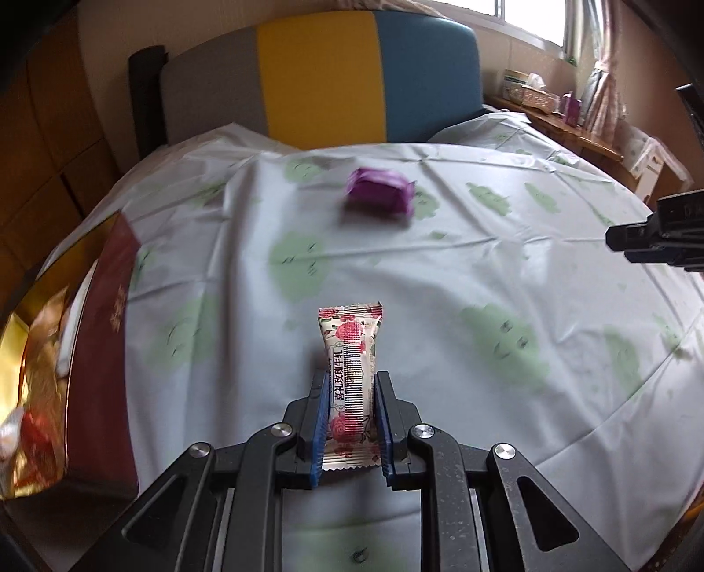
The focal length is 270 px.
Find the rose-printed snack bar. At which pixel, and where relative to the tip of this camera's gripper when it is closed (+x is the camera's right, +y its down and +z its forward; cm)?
(351, 368), offset (0.1, -0.8, -1.4)

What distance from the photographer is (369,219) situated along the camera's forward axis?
222 millimetres

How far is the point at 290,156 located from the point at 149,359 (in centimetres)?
30.6

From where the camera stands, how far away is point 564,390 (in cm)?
12.1

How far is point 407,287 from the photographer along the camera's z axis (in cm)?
17.4

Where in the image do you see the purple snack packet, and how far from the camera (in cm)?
(379, 197), 21.7 cm

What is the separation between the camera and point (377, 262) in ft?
0.618

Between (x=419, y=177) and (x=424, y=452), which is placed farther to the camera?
(x=419, y=177)

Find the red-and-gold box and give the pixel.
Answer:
[99,352]

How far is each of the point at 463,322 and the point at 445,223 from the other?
0.106 m

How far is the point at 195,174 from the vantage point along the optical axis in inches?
14.14

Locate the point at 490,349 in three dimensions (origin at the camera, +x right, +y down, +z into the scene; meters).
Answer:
(0.083, 0.025, 0.143)

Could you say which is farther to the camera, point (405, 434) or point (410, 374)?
point (410, 374)

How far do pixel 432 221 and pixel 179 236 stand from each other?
24.3 centimetres

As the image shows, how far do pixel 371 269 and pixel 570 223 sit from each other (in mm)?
267

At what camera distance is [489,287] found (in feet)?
0.566

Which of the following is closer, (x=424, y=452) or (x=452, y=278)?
(x=424, y=452)

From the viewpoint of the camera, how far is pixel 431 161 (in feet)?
0.989

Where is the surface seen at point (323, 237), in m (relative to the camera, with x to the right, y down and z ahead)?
(-0.020, -0.054, 0.207)

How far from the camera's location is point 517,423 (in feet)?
0.374

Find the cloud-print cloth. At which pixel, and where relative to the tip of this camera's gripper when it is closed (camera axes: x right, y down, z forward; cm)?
(462, 281), offset (7.9, -5.2, 4.6)
